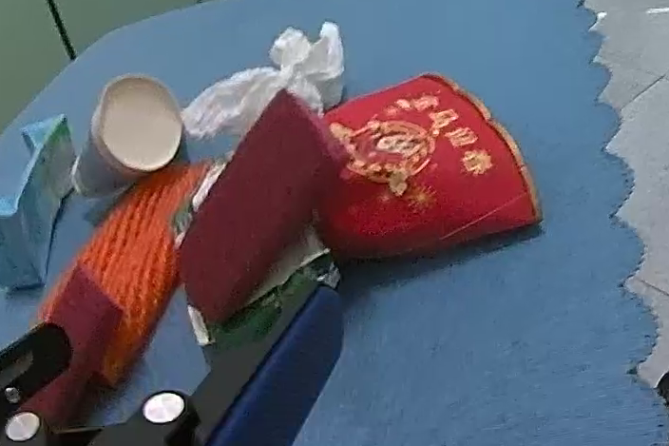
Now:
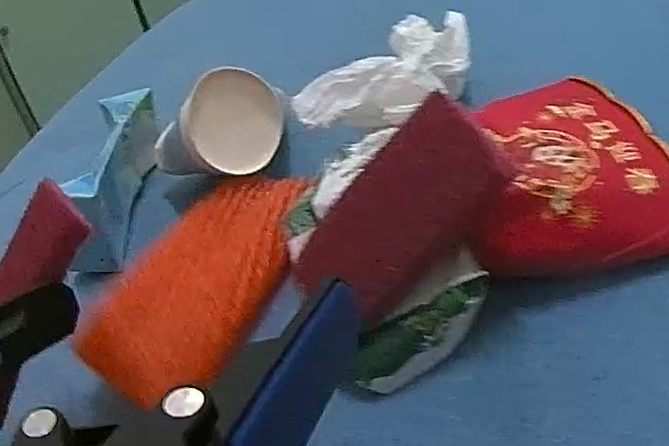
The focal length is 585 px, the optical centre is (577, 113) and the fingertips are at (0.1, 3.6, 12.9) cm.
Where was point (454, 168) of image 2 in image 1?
[296, 160]
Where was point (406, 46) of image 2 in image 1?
[283, 57]
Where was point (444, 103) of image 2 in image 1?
[290, 101]
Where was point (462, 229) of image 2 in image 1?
[308, 215]
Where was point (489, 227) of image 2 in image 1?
[333, 212]
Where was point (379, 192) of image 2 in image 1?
[237, 187]
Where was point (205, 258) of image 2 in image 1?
[115, 264]
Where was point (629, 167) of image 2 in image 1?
[465, 150]
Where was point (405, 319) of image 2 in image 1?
[265, 298]
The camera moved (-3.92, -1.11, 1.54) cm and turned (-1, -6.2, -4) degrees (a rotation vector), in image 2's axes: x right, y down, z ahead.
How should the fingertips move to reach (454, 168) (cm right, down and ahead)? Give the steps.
In image 1: (296, 160)
Lens distortion: too large to triangulate
Depth ≈ 17.6 cm
Right of the camera = (x − centre x) × depth ÷ focal length = (454 − 577) × 17.6 ÷ 585 = -3.7 cm
Down from the camera = (y − centre y) × depth ÷ focal length = (168 − 113) × 17.6 ÷ 585 = 1.7 cm
From the fingertips = (right, down, depth) − fingertips = (-3.7, 1.7, 17.6) − (0.1, 3.6, 12.9) = (-3.8, -1.9, 4.7) cm
Between the fingers? no
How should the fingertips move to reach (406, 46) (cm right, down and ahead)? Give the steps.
In image 1: (283, 57)
Lens distortion: too large to triangulate
Depth ≈ 29.7 cm
Right of the camera ≈ -9.0 cm
Down from the camera ≈ -3.6 cm
From the fingertips = (right, down, depth) − fingertips = (-9.0, -3.6, 29.7) − (0.1, 3.6, 12.9) = (-9.1, -7.2, 16.8) cm
Between the fingers? no
